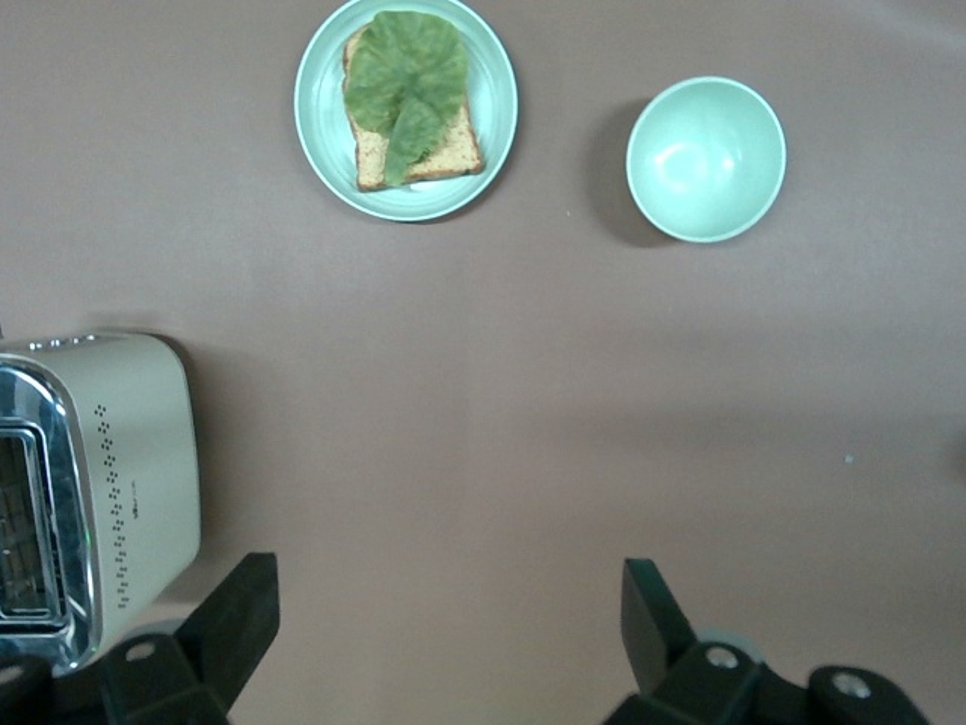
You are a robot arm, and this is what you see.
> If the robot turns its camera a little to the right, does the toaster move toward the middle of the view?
no
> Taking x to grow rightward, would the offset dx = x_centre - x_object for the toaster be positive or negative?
positive
